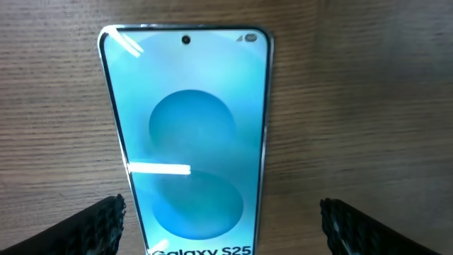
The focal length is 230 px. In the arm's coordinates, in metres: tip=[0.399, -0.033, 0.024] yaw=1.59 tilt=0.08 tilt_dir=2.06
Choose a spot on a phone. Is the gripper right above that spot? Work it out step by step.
Phone: at (187, 71)
Spot straight below the gripper: (221, 165)
Offset right in the image: about -0.015 m
Offset up in the image: about 0.050 m
Image right, in the arm's axes = (cos(yaw), sin(yaw)) = (cos(1.59), sin(1.59)) = (-0.019, 1.000)
Image up, in the arm's axes = (-sin(yaw), cos(yaw)) = (-1.000, -0.019)
Move = offset right * image right + offset up * image up = -0.015 * (-0.019, 1.000) + 0.050 * (-1.000, -0.019) = (-0.050, -0.016) m
Goal = tip + move = (0.399, -0.033) + (-0.050, -0.016) = (0.349, -0.049) m
Length of the move = sqrt((-0.050)^2 + (-0.016)^2) = 0.052 m
Lined up (within 0.02 m)? 0.052 >= 0.02, so no
